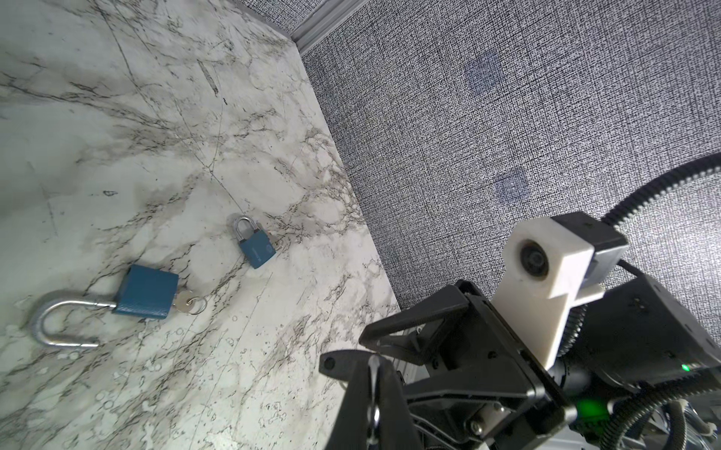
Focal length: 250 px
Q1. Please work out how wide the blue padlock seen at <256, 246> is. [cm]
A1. Roughly 3.4 centimeters

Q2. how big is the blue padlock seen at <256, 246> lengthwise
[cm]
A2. Roughly 6.2 centimeters

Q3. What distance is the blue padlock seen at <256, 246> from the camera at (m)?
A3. Roughly 0.315 meters

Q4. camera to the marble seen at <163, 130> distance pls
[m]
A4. Roughly 0.271 meters

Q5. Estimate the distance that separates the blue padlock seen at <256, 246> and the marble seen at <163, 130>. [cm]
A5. Roughly 15.0 centimeters

